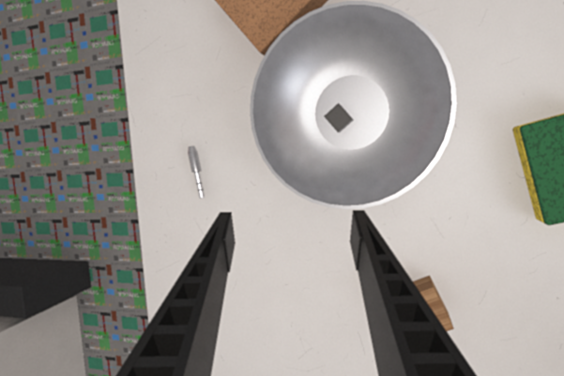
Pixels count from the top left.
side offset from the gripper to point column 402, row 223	11.1 cm right
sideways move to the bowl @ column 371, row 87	7.8 cm right
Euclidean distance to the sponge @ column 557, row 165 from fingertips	27.5 cm
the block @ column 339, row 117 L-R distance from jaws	4.7 cm right
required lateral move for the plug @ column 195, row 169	left
